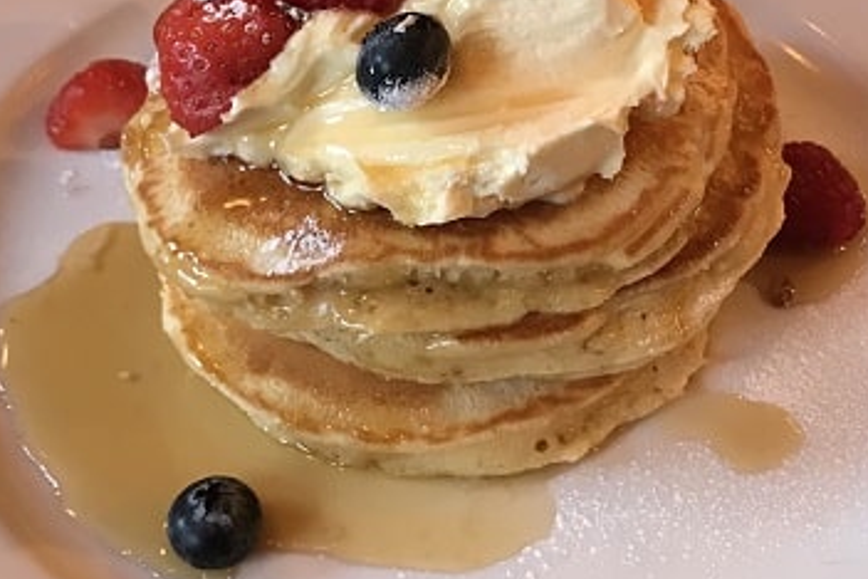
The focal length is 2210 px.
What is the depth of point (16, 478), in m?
0.466
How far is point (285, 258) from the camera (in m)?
0.466
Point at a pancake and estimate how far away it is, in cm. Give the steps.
Location: (471, 288)
Opposite edges: (169, 332), (772, 233)
Span in the image = sqrt((772 - 169)^2 + (332 - 233)^2) = 611 px
Actual span ≈ 13.1 cm
Distance = focal length * actual span / span in the image = 2210 * 13.1 / 611 = 47.4 cm
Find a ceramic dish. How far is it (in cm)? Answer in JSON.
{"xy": [641, 545], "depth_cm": 45.7}
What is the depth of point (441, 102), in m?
0.465
